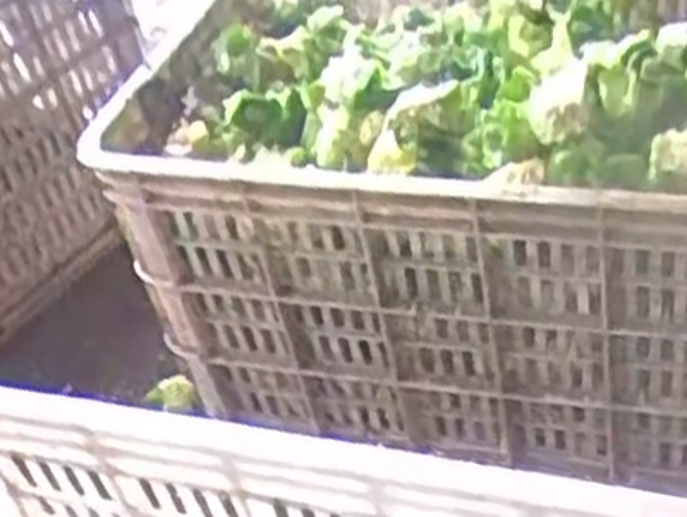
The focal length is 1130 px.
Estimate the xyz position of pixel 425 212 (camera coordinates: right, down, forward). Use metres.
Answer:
(0.052, -0.029, 0.722)

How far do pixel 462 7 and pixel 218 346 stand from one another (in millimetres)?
331

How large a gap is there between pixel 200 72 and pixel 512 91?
0.300m

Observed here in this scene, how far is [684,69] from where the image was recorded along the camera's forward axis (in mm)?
744

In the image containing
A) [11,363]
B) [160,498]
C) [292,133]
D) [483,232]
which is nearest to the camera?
[160,498]

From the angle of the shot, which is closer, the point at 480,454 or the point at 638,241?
the point at 638,241

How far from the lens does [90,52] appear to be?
1.196m

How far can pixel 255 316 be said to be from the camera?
2.779ft

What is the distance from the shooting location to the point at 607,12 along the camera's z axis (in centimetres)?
84.8

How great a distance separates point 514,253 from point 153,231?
272 mm

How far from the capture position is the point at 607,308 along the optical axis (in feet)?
2.351

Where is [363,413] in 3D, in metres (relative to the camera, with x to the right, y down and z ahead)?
(0.015, 0.118, 0.866)

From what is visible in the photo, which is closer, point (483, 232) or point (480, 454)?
point (483, 232)

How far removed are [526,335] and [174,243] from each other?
26.4 cm

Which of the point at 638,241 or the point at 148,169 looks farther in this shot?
the point at 148,169

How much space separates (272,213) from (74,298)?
1.032 feet

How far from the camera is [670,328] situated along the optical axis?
0.709 metres

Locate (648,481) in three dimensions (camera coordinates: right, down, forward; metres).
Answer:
(0.224, 0.164, 0.809)

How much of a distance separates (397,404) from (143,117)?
288 mm

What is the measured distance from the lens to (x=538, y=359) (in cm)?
76.5

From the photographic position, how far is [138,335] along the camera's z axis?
1029 mm

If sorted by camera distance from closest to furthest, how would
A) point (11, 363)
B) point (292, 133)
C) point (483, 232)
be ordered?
point (483, 232) < point (292, 133) < point (11, 363)

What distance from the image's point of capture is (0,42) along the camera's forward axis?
1.105 metres
